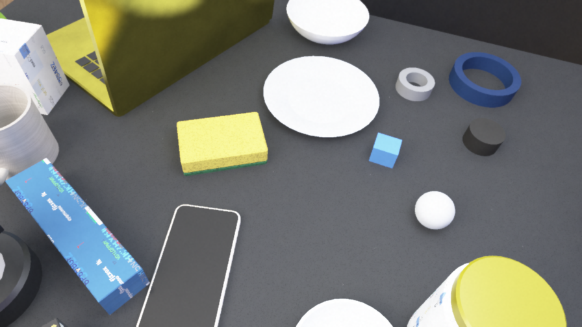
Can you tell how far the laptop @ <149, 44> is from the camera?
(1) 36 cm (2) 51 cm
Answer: 2
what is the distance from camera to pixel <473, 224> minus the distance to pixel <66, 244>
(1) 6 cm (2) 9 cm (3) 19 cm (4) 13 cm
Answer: 2
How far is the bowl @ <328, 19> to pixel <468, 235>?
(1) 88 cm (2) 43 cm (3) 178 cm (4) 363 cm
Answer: 2
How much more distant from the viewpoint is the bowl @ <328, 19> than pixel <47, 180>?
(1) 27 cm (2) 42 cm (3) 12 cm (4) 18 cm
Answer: 1
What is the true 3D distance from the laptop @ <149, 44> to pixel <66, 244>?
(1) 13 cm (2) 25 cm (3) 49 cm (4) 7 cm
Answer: 2
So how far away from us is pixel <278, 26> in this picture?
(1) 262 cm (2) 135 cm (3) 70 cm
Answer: 3
